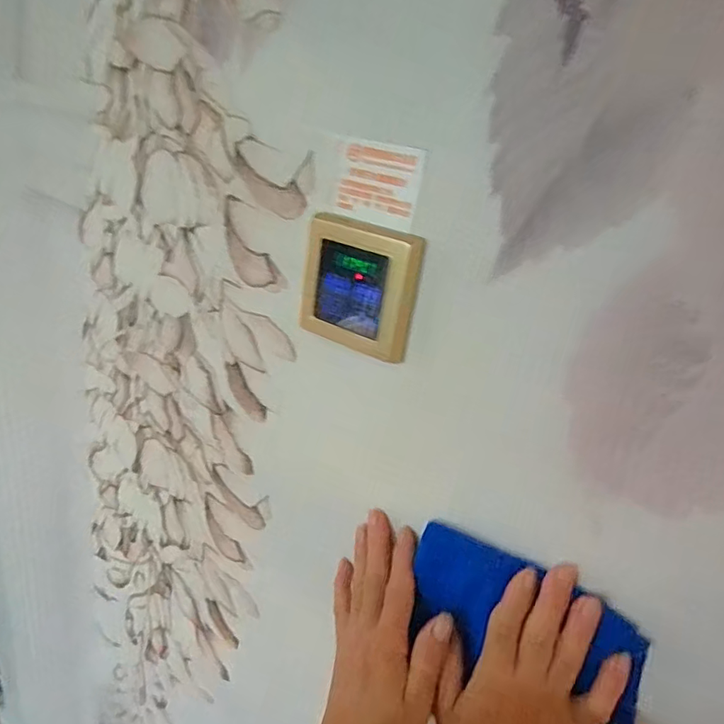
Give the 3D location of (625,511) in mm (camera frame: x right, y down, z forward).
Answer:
(152, 86, 294)

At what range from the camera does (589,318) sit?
279 millimetres

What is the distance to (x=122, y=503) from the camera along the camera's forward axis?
2.089 ft

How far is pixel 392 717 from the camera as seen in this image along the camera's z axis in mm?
329

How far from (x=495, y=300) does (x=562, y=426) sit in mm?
84

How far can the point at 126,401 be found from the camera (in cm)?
57.9

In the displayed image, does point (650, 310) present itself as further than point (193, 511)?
No

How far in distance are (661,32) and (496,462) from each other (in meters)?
0.237

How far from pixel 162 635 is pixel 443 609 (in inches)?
18.77

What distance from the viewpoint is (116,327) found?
21.65 inches

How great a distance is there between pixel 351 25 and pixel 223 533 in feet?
1.510

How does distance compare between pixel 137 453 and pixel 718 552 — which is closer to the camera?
pixel 718 552

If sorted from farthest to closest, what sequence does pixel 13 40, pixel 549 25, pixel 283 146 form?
pixel 13 40
pixel 283 146
pixel 549 25

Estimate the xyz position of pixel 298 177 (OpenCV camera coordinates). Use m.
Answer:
(-0.045, -0.131, 0.363)

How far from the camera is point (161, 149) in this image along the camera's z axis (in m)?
0.436

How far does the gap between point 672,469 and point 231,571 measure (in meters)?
0.439

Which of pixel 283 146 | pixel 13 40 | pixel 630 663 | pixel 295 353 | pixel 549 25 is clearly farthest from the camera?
pixel 13 40

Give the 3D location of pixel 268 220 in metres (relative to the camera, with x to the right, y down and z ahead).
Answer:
(-0.071, -0.108, 0.391)

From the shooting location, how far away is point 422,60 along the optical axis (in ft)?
0.967

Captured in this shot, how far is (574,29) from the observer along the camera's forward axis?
0.817ft

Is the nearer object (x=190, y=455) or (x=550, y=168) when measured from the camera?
(x=550, y=168)

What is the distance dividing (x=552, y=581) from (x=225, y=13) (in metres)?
0.445

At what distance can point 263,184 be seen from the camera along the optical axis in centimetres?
38.5
